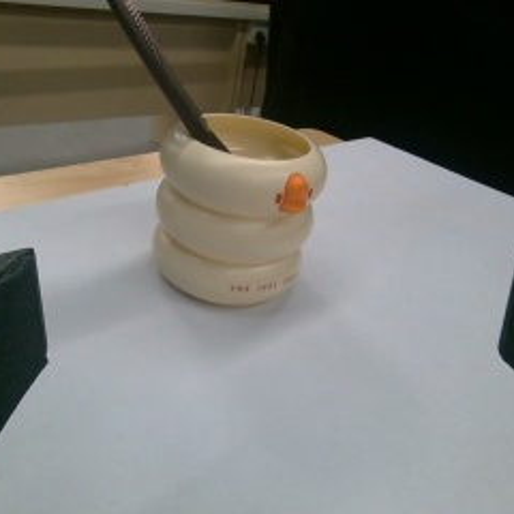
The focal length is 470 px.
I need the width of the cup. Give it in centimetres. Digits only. 9.7
